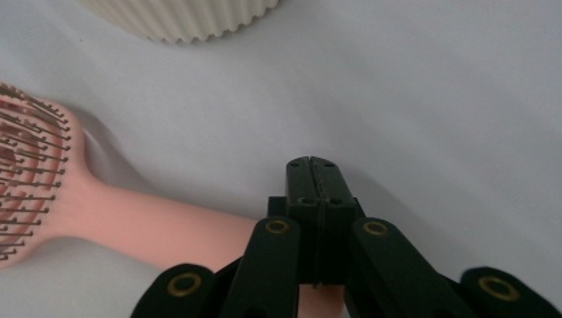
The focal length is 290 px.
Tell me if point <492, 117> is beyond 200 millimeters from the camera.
no
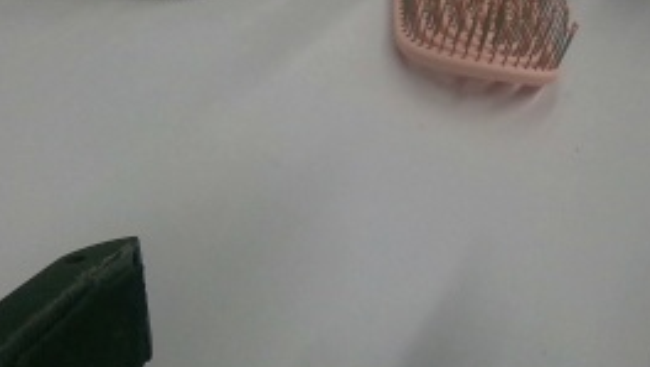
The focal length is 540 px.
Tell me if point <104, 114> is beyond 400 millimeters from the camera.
no
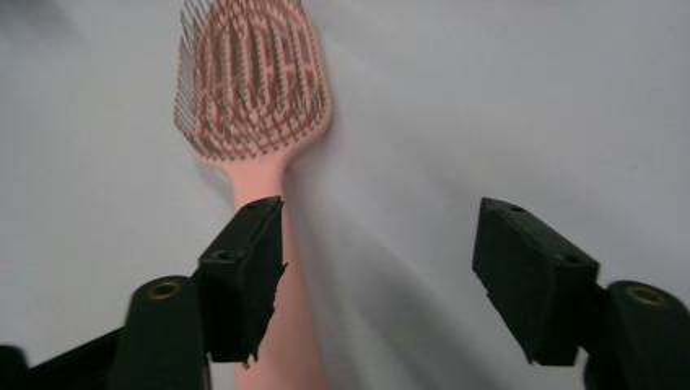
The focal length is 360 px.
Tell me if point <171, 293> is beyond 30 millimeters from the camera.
yes
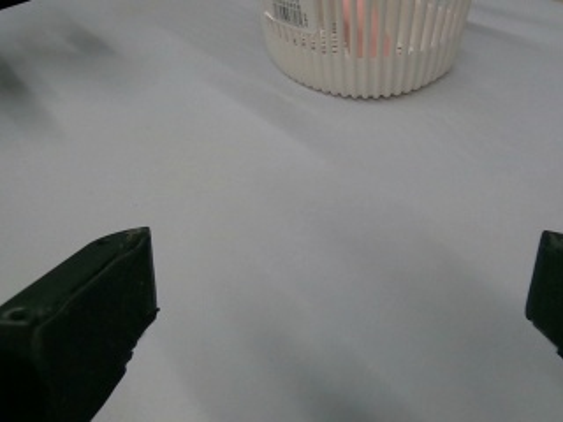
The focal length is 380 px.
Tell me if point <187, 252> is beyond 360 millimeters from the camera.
no
